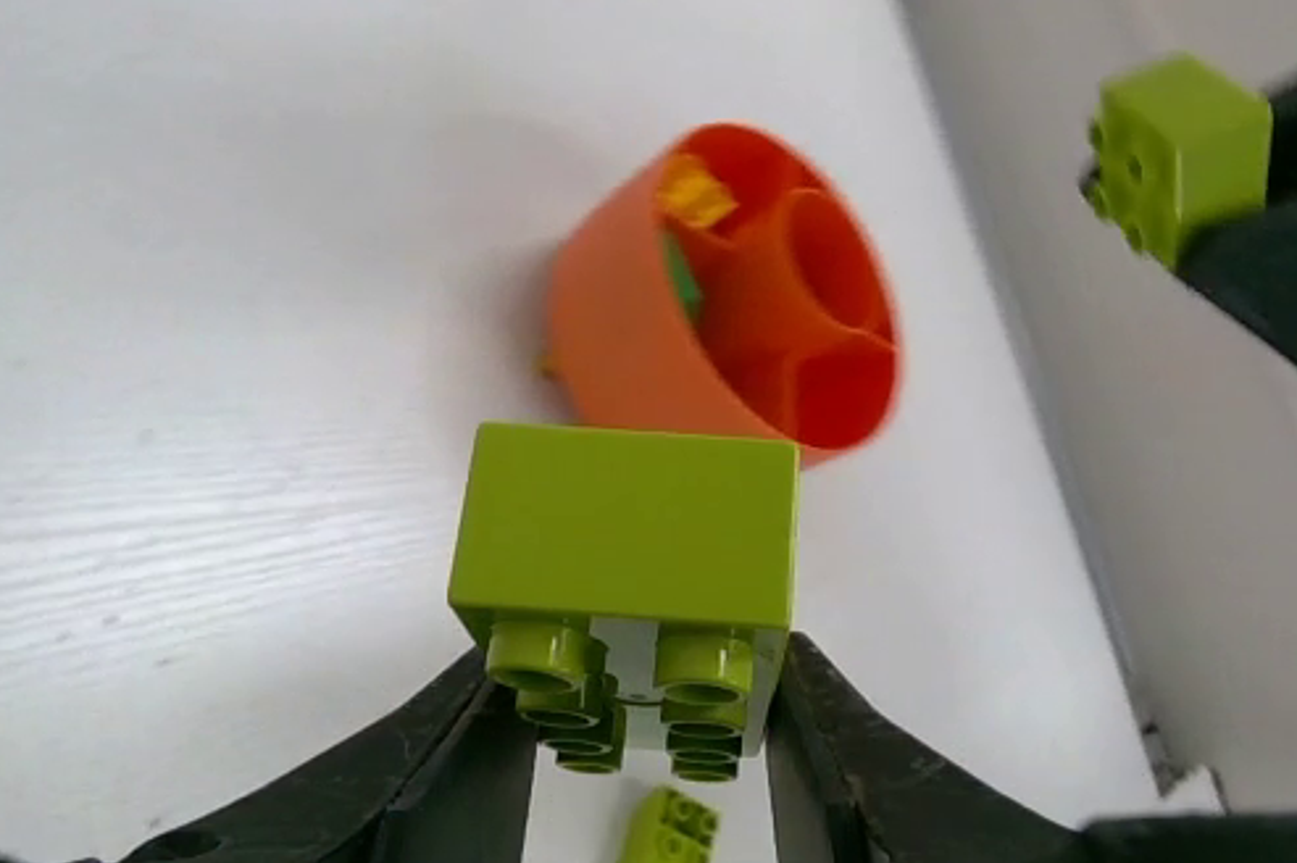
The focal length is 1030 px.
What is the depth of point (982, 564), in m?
0.656
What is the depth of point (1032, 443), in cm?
74.6
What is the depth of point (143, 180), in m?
0.353
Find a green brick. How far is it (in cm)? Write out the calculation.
Pixel: (1179, 135)
Endpoints: (1170, 266), (1186, 57)
Size in pixels = √((1186 - 1170)² + (266 - 57)²) = 210 px
Actual size ≈ 4.4 cm
Distance = focal length · actual size / size in pixels = 1030 · 4.4 / 210 = 21.6 cm
